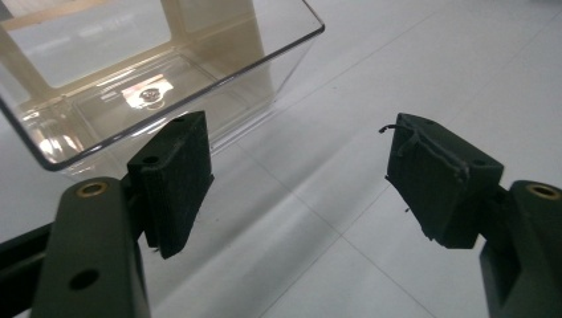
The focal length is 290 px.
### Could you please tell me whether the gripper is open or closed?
The gripper is open.

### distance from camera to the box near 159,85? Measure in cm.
23.9 cm

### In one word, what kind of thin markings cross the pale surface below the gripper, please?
Lines

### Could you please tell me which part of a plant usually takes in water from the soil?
The roots

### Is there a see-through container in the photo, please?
Yes, there is.

